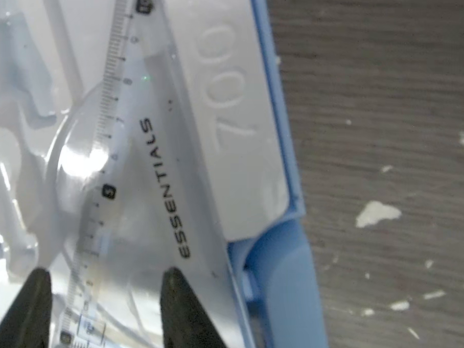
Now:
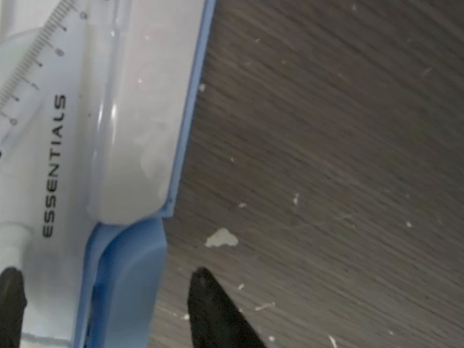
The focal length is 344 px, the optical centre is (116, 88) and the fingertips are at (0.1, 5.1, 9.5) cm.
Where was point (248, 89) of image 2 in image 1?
[335, 38]
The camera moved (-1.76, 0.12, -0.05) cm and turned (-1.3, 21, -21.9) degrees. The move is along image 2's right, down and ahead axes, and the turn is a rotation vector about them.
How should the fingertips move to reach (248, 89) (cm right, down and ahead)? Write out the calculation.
In image 1: (335, 38)
Lens distortion: small
Without the rotation = (335, 38) rotated by (1.3, -21, 21.9) degrees = (192, 89)
Shift in x = 192 - 248 = -56 px
Pixels from centre = 192 - 116 = 76 px
Depth = (focal length · move right - pixels from centre · move ahead) / shift = (344 · (-1.76) - 76 · (-0.05)) / (-56) = (-605.44 - (-3.8)) / (-56) = -601.64 / (-56) = 10.7 cm
Right of the camera = (x - centre x) · depth / focal length = (248 - 116) · 10.7 / 344 = 4.1 cm
Down from the camera = (y - centre y) · depth / focal length = (89 - 88) · 10.7 / 344 = 0.0 cm
From the fingertips = (right, down, depth) - fingertips = (4.1, 0.0, 10.7) - (0.1, 5.1, 9.5) = (4.0, -5.1, 1.2) cm
If I closed now, would that point be between the fingertips? no
